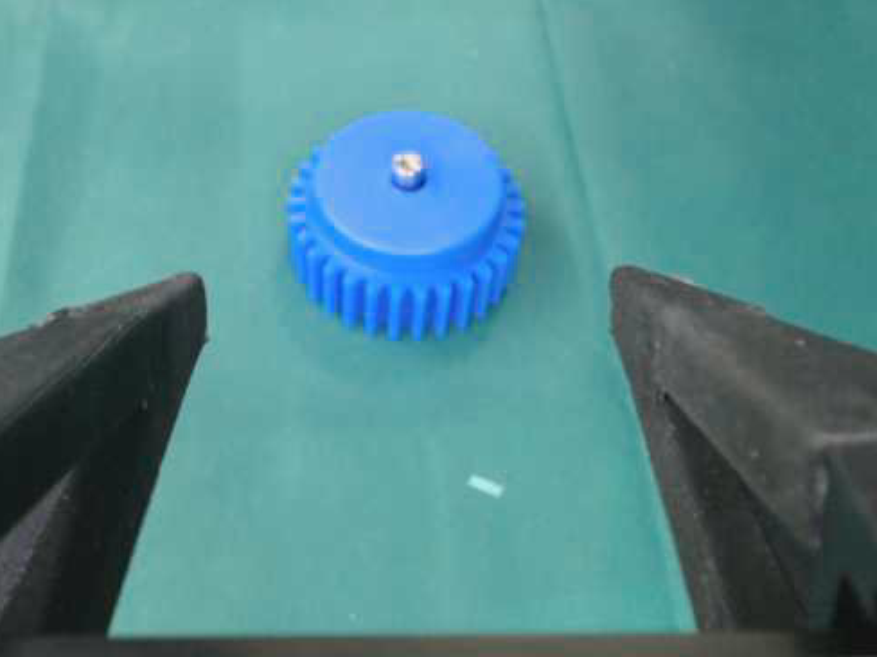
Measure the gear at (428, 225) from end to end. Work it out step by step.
Real span ≈ 8.8 cm
Opposite edges: (288, 225), (523, 225)
Apparent span = 523 - 288 = 235 px
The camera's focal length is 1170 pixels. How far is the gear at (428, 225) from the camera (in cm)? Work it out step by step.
Distance from the camera = focal length * real span / apparent span = 1170 * 8.8 / 235 = 43.8 cm
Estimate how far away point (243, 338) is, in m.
0.43
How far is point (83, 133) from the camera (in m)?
0.48
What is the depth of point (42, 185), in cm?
46.7
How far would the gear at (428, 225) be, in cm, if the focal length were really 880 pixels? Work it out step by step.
Distance from the camera = focal length * real span / apparent span = 880 * 8.8 / 235 = 33.0 cm
